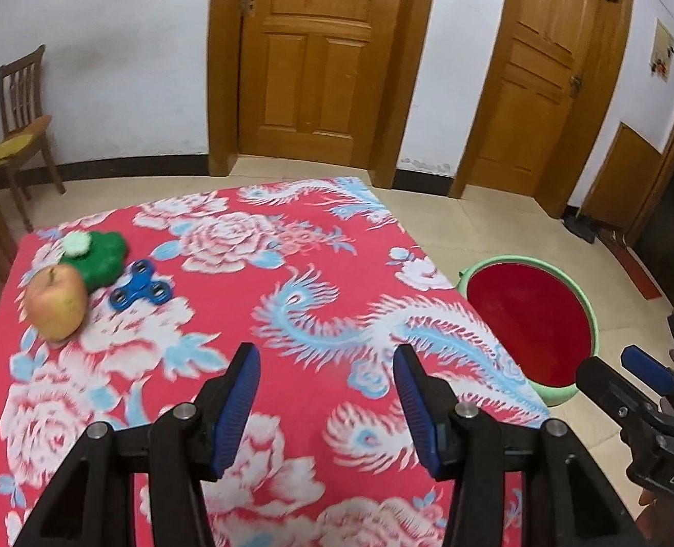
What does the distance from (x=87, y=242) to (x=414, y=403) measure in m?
0.362

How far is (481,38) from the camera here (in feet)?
3.503

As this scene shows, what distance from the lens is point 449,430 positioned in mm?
73

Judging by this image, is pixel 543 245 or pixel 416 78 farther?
pixel 543 245

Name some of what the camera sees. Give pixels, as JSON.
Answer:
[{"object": "apple", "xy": [55, 300]}]

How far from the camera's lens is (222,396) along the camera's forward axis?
84mm

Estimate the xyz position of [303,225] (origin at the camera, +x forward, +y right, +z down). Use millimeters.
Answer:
(397, -43, -62)

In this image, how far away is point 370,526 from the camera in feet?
0.543

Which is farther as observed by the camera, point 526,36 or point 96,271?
point 526,36

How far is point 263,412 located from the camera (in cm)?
22.1

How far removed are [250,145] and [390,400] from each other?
177.1cm

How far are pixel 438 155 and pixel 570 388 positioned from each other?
1487 mm

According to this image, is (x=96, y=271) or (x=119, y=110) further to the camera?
(x=119, y=110)

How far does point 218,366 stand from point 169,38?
1524mm

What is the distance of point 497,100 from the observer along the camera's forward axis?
58.51 inches

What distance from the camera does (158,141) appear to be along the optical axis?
1.361 m

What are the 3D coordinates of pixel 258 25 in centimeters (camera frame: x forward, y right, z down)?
(121.4, -39.6, -127.5)

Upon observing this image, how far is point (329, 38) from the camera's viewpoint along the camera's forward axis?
127.8 cm
